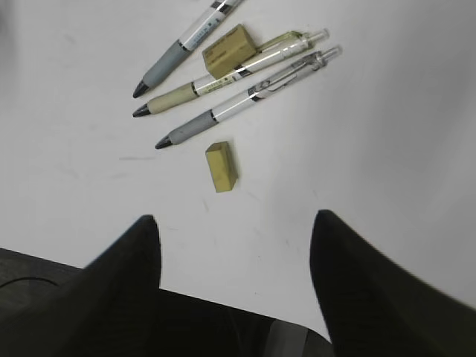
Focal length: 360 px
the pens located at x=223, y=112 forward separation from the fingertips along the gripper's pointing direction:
6.0 inches
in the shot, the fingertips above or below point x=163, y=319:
above
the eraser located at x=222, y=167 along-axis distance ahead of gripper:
5.2 inches
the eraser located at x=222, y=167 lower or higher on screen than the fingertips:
higher
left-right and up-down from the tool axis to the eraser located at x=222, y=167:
0.3 inches left / 1.4 inches down
